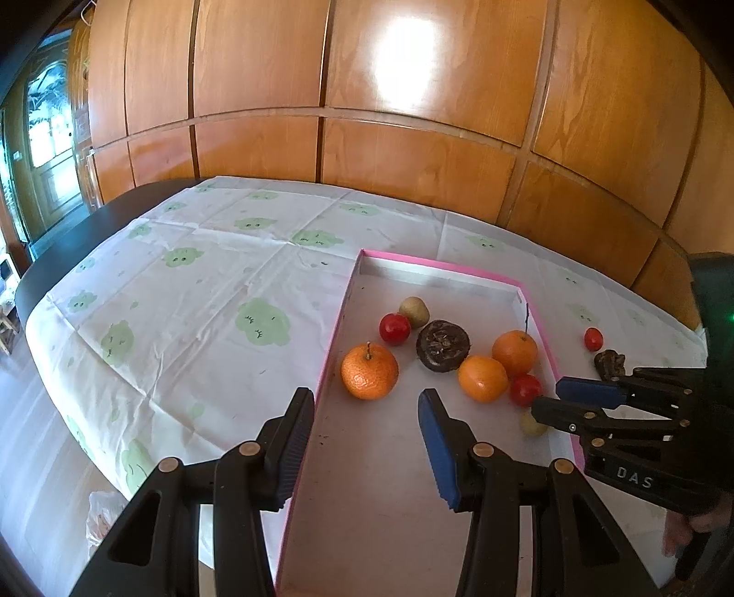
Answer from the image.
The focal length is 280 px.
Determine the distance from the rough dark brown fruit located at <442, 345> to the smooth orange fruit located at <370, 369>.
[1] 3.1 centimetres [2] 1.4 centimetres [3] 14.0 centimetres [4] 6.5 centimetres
[4] 6.5 centimetres
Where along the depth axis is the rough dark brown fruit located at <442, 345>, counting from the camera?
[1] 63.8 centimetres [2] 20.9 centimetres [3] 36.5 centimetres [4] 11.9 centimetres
[2] 20.9 centimetres
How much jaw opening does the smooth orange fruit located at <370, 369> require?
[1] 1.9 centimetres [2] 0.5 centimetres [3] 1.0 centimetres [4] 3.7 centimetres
[4] 3.7 centimetres
